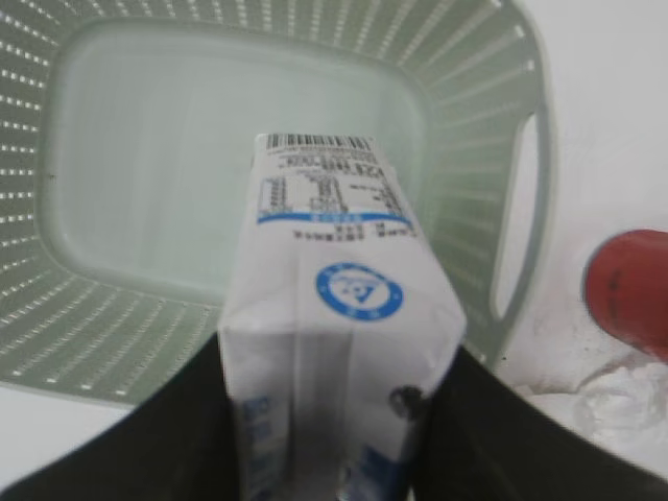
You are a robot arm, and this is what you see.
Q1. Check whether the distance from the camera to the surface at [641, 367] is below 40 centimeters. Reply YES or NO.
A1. YES

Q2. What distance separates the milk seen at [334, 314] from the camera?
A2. 6.7 centimeters

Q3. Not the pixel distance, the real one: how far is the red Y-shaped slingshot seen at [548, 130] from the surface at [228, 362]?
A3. I can't tell, because I don't see any red Y-shaped slingshot.

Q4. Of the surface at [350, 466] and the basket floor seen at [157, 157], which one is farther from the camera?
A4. The basket floor seen at [157, 157]

